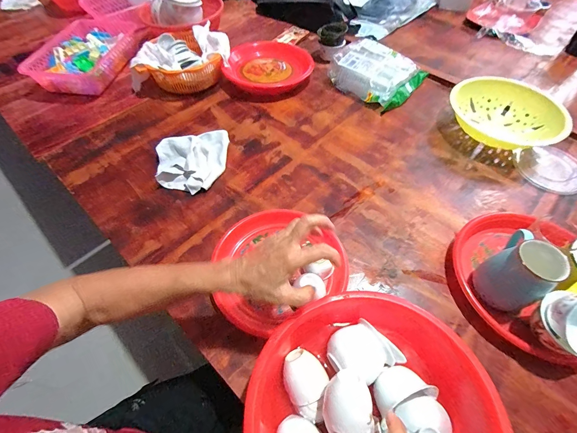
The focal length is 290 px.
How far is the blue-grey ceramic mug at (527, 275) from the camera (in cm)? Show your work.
Opposite edges: (483, 302), (558, 247)
Physical span ≈ 14.2 cm
Apparent span = √((558 − 483)² + (302 − 247)²) = 93 px
Distance = focal length × physical span / apparent span = 290 × 14.2 / 93 = 44.3 cm
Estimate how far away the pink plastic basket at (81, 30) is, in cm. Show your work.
Opposite edges: (47, 90), (130, 22)
Physical span ≈ 32.4 cm
Apparent span = √((130 − 47)² + (90 − 22)²) = 107 px
Distance = focal length × physical span / apparent span = 290 × 32.4 / 107 = 87.8 cm
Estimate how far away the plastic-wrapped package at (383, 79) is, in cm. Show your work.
Opposite edges: (334, 54), (411, 94)
Physical span ≈ 24.1 cm
Apparent span = √((411 − 334)² + (94 − 54)²) = 87 px
Distance = focal length × physical span / apparent span = 290 × 24.1 / 87 = 80.3 cm
